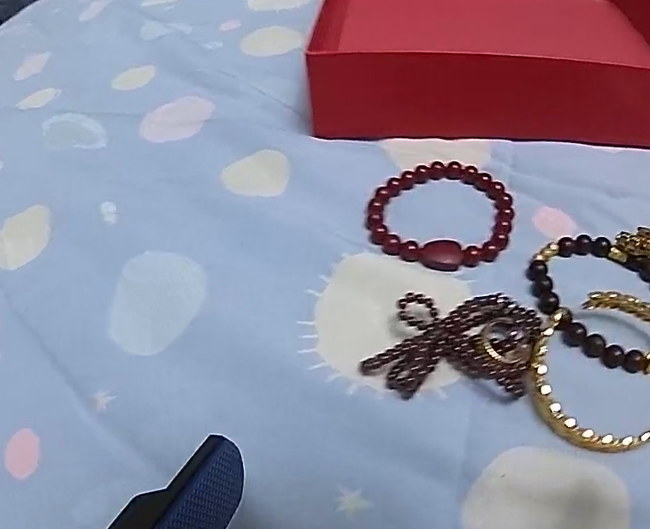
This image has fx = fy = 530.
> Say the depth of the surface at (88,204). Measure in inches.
9.8 inches.
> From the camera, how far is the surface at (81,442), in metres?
0.167 metres.
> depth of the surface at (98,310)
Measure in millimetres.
204 millimetres.
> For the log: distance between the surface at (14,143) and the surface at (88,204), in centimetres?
11.9 centimetres.
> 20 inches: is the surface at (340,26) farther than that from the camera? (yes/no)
No.
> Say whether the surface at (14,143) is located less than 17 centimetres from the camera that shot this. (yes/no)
No.
